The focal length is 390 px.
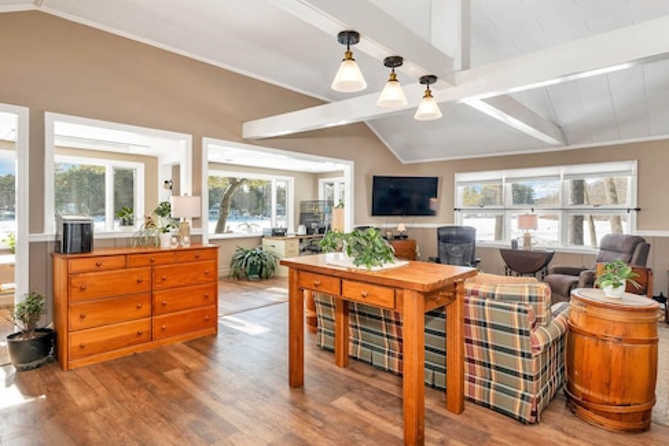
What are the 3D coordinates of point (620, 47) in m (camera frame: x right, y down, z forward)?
(1.74, -1.07, 2.30)

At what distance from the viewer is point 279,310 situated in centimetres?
487

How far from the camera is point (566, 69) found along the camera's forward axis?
2.50 metres

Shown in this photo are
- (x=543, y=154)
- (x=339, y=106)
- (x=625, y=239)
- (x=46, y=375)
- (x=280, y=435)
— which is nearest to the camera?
(x=280, y=435)

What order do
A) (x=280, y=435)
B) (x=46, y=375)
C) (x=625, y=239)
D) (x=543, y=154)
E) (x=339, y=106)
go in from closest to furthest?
(x=280, y=435) → (x=46, y=375) → (x=339, y=106) → (x=625, y=239) → (x=543, y=154)

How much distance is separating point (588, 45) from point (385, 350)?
2531 millimetres

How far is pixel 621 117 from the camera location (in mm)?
4775

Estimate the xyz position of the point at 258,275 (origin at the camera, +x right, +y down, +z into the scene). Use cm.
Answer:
(-138, 93, 713)

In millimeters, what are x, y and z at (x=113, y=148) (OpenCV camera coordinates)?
(-3593, -1220, 6216)

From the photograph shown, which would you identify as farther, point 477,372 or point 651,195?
point 651,195

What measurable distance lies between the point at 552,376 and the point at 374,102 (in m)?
2.64

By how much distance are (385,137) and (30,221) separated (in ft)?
16.9

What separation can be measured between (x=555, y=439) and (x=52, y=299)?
3.89m

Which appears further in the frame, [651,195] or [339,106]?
[651,195]

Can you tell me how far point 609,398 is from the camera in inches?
89.2

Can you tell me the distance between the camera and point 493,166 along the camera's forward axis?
625 centimetres

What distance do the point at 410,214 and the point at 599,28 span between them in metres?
3.91

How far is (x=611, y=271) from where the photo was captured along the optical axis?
94.0 inches

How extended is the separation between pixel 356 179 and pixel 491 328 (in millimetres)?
4194

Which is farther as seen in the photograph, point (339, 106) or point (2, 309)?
point (2, 309)

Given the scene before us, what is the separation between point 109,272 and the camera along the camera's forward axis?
3.24 m

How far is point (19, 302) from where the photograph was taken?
127 inches

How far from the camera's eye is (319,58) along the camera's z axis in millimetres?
4376
